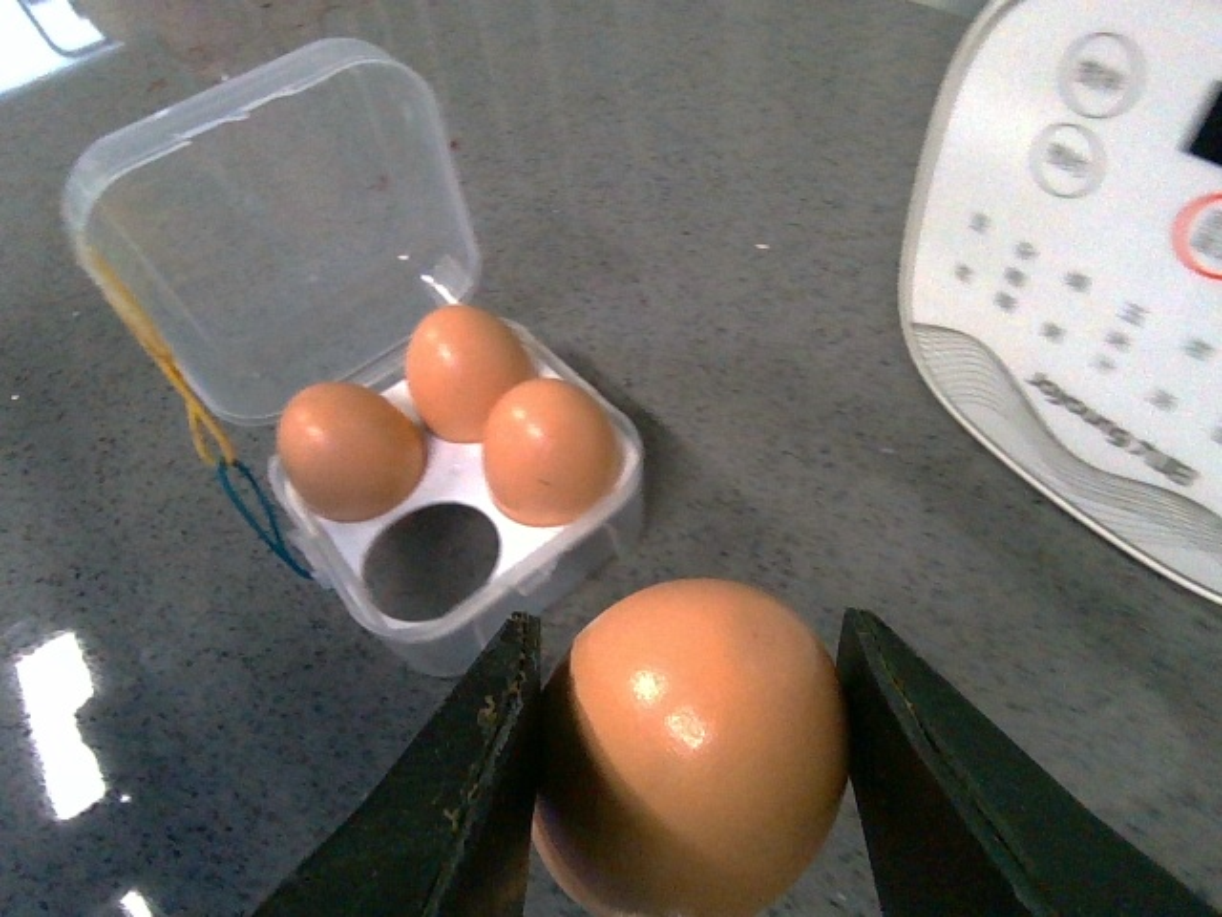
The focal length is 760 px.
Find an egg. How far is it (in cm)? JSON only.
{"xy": [697, 721], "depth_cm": 8.4}
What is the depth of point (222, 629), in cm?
26.1
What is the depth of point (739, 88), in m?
0.434
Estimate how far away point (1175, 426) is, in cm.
17.7
